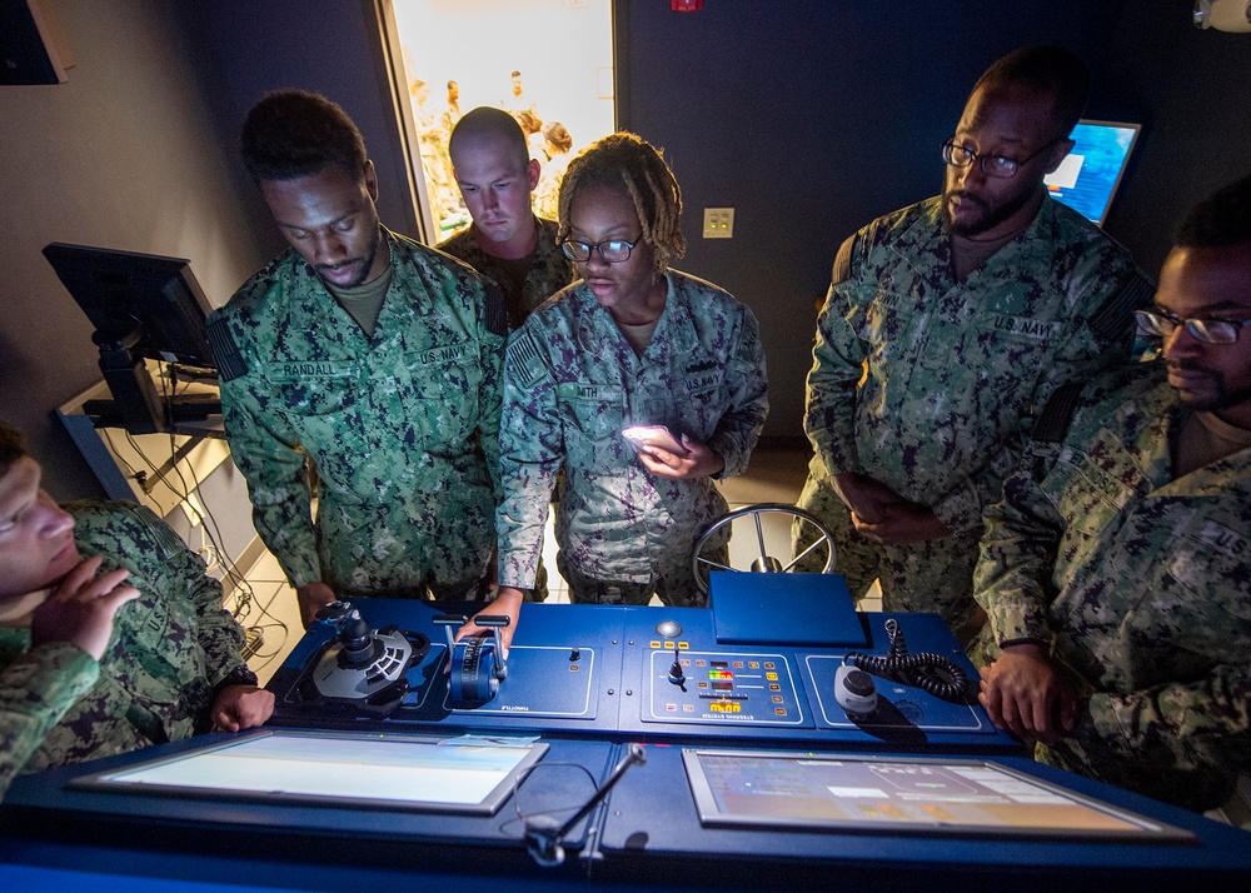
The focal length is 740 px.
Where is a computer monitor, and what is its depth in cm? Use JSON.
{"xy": [139, 330], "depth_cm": 141.5}
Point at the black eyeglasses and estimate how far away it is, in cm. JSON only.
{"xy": [987, 160], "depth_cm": 111.7}
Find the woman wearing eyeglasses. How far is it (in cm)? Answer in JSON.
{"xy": [621, 388], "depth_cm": 115.0}
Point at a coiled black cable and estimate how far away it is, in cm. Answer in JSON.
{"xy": [915, 668], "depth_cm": 96.7}
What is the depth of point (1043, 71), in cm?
106.0
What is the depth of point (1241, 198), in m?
0.849
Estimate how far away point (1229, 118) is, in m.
1.638
